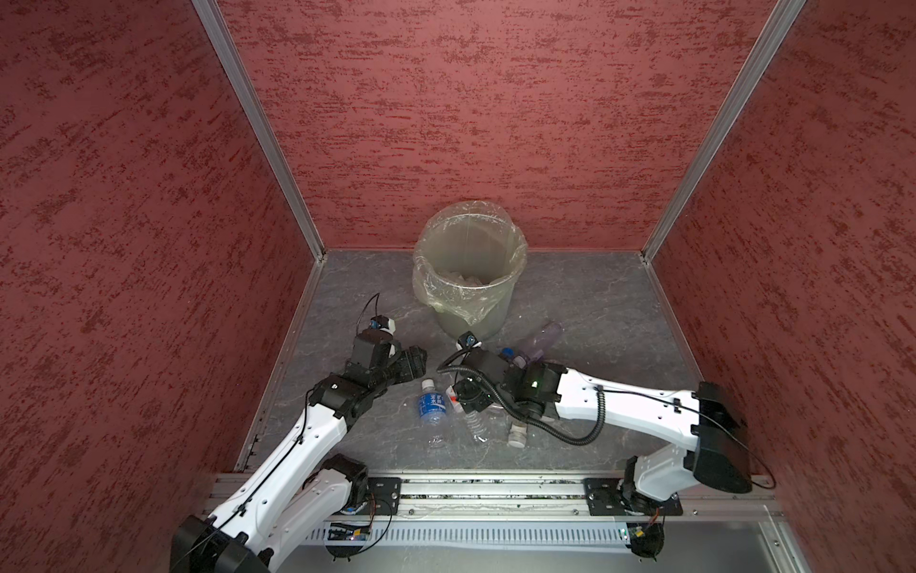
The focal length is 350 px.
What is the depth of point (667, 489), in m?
0.595
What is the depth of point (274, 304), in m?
1.013
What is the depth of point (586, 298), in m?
1.118
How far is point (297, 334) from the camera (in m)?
1.053
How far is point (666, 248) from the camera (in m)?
1.174
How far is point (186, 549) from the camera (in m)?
0.390
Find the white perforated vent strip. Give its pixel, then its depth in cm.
(312, 535), 56.2 cm
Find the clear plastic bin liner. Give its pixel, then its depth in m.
(467, 252), 1.024 m
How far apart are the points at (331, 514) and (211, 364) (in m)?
0.425
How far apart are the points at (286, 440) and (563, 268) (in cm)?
95.4
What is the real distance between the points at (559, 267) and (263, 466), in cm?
98.8
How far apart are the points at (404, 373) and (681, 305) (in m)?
0.901
